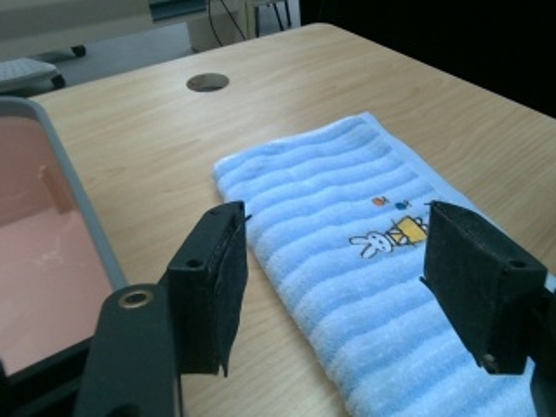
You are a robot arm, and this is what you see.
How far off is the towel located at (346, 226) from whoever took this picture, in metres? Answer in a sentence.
The camera is separated from the towel located at (346, 226) by 0.249 m.
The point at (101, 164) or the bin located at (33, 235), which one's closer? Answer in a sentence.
Of the bin located at (33, 235) and the point at (101, 164), the camera is closer to the bin located at (33, 235).
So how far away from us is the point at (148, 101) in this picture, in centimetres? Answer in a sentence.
The point at (148, 101) sits 41.3 cm from the camera.
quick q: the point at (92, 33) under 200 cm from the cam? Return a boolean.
true
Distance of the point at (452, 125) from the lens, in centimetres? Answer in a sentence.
The point at (452, 125) has a depth from the camera of 36.6 cm.
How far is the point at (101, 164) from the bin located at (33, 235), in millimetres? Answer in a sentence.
The 3D distance between the point at (101, 164) and the bin located at (33, 235) comes to 87 mm.
